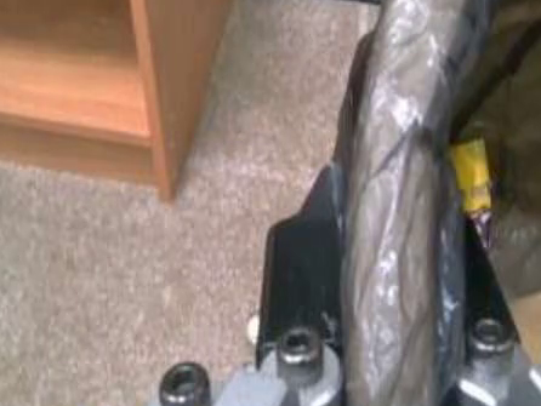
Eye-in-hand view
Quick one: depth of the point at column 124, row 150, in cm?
64.8 cm
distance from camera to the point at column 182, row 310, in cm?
58.5 cm
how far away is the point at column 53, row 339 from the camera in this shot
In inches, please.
22.5 in
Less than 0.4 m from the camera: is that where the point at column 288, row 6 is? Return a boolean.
False
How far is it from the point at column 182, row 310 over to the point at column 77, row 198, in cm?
16.0 cm
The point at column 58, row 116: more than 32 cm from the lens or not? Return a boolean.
True
